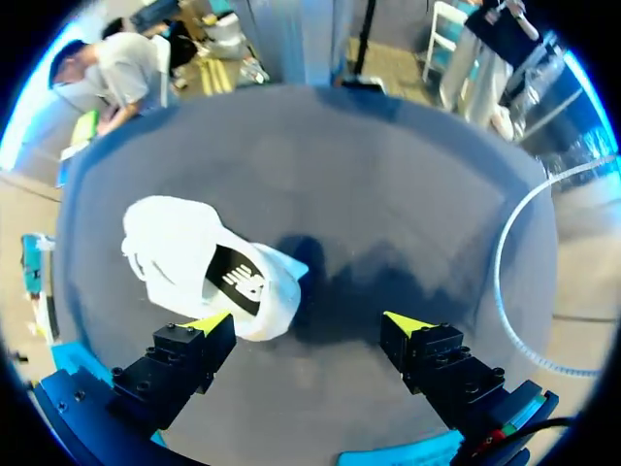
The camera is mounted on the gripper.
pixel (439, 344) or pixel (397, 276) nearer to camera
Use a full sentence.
Looking at pixel (439, 344) and pixel (397, 276), the camera sits closer to pixel (439, 344).

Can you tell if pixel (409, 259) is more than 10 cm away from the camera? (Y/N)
Y

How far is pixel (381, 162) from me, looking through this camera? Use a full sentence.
Pixel (381, 162) appears at a camera distance of 26.7 cm.

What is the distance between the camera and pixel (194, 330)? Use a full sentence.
Measured from the camera, pixel (194, 330) is 7.2 cm away.

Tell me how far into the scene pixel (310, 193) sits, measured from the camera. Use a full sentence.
The distance between the camera and pixel (310, 193) comes out to 26.5 cm.

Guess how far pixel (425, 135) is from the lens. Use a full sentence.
The z-distance from the camera to pixel (425, 135) is 27.2 cm.

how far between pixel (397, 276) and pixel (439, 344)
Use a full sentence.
Measured in 3D, the distance from pixel (397, 276) to pixel (439, 344) is 19.7 cm.

